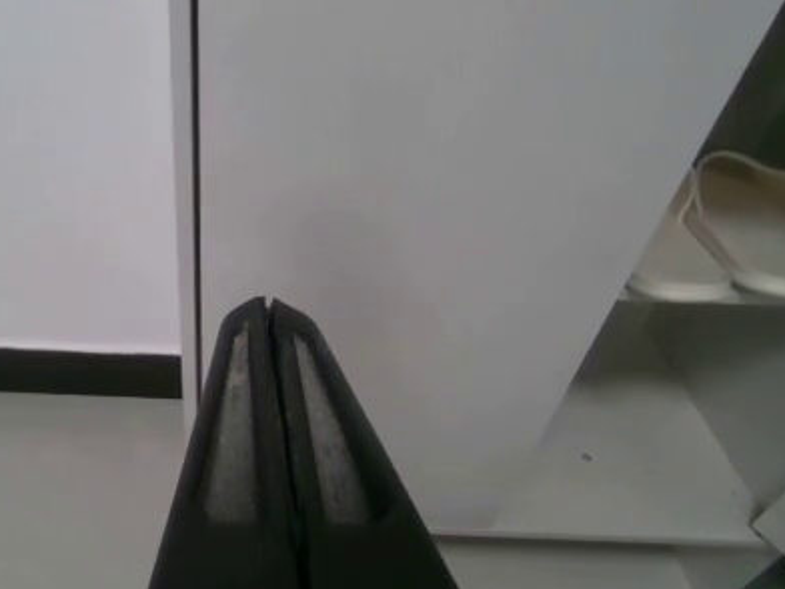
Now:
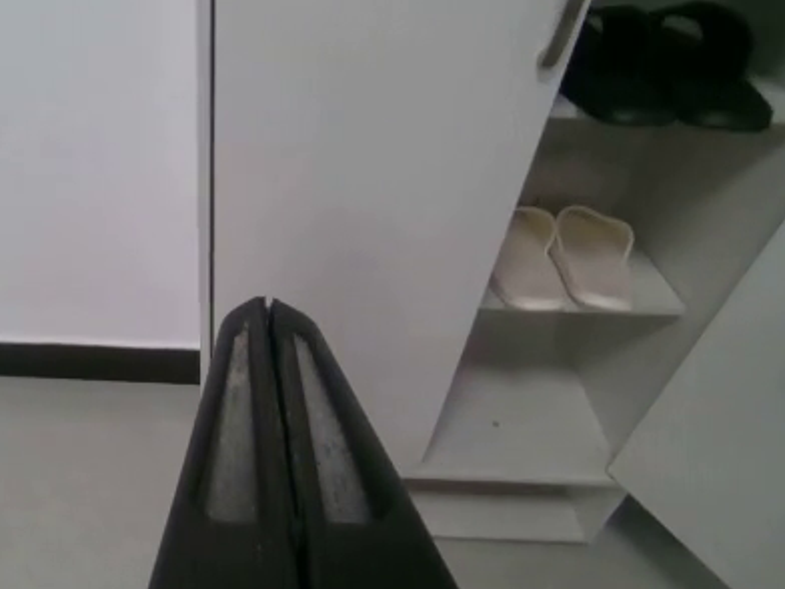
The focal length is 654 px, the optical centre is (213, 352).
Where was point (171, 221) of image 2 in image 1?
[146, 184]
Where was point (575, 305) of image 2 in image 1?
[738, 294]
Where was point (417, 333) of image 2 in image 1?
[515, 335]
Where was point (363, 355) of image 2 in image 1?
[428, 368]
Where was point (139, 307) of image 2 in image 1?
[108, 301]
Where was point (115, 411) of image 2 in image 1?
[79, 434]
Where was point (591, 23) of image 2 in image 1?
out of view
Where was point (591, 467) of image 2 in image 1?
[728, 521]
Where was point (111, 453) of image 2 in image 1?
[71, 491]
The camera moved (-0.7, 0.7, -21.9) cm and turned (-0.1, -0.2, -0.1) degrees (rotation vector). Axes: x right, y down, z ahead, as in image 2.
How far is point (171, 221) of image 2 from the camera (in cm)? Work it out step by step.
Same point in image 1: (146, 184)
Lens distortion: small
Corrected for the turn = (146, 184) rotated by (0.1, 0.2, 0.1) degrees = (149, 183)
Shift in y = 183 - 221 = -38 px
Pixels from centre = 183 - 352 = -169 px
Depth = (focal length * move down - pixels from centre * move ahead) / shift = (654 * 0.7 - (-169) * (-21.9)) / (-38) = (457.8 - 3701.1) / (-38) = -3243.3 / (-38) = 85.4 cm
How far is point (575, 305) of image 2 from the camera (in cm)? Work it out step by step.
Same point in image 1: (738, 294)
Lens distortion: too large to triangulate
Estimated depth: about 66.3 cm
